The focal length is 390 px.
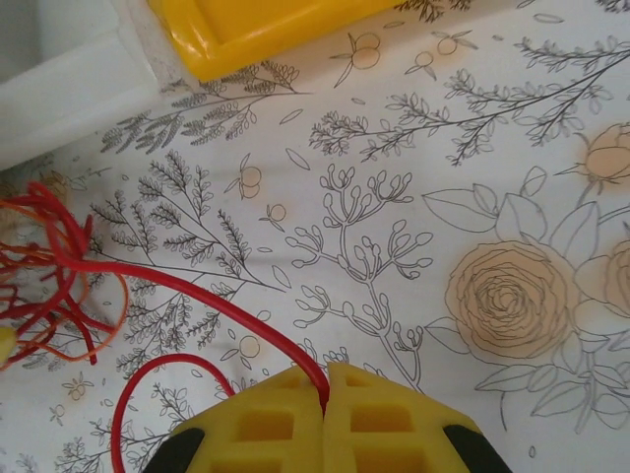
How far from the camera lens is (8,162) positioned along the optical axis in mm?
166

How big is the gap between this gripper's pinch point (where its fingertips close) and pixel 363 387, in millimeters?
19

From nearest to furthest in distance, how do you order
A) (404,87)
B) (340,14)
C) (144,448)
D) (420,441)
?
(420,441)
(340,14)
(404,87)
(144,448)

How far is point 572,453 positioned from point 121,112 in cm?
19.0

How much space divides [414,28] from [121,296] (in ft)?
0.557

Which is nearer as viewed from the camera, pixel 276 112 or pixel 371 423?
pixel 371 423

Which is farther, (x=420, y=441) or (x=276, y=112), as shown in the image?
(x=276, y=112)

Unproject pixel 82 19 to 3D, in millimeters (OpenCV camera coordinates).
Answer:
(-125, -115, 201)

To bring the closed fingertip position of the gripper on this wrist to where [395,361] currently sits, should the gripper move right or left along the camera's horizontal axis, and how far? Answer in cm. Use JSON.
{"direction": "right", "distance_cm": 2.6}

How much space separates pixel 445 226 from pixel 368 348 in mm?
51

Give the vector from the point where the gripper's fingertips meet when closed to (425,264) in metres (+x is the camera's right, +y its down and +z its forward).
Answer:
(0.037, -0.026, 0.041)

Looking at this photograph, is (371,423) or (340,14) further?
(340,14)

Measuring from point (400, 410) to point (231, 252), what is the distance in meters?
0.107

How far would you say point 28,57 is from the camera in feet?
0.637

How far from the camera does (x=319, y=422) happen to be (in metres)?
0.066

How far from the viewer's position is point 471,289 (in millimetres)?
129

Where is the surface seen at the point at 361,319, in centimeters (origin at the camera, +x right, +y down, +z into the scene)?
(1.6, 3.0, 14.0)

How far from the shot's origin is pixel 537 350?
121mm

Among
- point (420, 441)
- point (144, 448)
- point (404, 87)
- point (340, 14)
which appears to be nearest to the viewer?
point (420, 441)

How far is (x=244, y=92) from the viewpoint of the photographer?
16.7 cm

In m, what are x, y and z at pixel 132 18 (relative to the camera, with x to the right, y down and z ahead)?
(-0.060, -0.071, 0.124)

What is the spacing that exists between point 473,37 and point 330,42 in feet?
0.180

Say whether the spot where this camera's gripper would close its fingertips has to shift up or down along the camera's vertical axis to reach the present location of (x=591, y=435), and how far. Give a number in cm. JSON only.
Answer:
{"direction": "down", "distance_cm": 2.4}

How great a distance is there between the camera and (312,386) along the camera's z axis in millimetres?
78

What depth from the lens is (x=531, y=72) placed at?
130 millimetres

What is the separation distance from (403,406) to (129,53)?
0.139 metres

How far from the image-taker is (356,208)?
0.476 ft
